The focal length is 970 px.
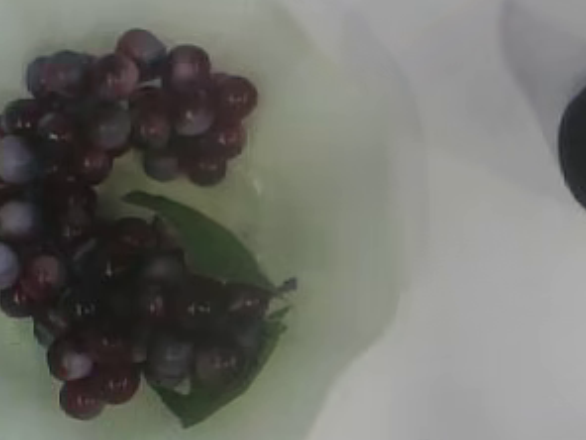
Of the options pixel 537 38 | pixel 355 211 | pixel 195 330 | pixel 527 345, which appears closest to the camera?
pixel 195 330

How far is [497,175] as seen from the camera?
18.53 inches

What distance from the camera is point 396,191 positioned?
1.503 feet

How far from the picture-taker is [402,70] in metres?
0.47

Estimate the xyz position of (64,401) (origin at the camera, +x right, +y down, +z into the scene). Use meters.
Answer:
(-0.089, 0.071, 0.370)

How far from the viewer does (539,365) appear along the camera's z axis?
45.3 centimetres

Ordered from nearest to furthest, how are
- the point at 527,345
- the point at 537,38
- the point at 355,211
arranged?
the point at 355,211, the point at 527,345, the point at 537,38

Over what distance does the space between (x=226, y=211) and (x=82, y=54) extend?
3.94 inches

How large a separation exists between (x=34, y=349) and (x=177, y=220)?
3.20 inches

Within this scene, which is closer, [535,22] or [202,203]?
[202,203]

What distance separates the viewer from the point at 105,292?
365mm

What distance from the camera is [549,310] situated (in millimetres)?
460

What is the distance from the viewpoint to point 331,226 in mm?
414

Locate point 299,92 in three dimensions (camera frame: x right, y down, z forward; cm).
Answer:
(0.2, -5.3, 41.5)

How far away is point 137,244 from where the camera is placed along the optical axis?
0.37m

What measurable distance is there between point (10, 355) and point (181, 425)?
7.6 cm

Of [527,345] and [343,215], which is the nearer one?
[343,215]

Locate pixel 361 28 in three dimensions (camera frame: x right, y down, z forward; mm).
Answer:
(31, -89, 473)

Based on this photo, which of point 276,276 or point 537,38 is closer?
point 276,276

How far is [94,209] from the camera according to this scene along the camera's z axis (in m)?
0.38

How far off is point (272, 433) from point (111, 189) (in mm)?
119

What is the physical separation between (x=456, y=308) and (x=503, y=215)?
0.164 feet

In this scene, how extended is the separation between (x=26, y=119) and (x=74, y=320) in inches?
3.11
